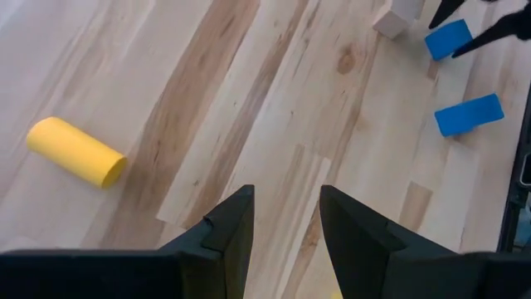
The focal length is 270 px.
If you trim the photo inward from its left edge, which gets cut off first, the blue cube at pixel 452,36 or the yellow block at pixel 56,139?
the yellow block
If every pixel's x were replaced by width minus x, which side would the blue cube at pixel 452,36 land on, right or left?
left
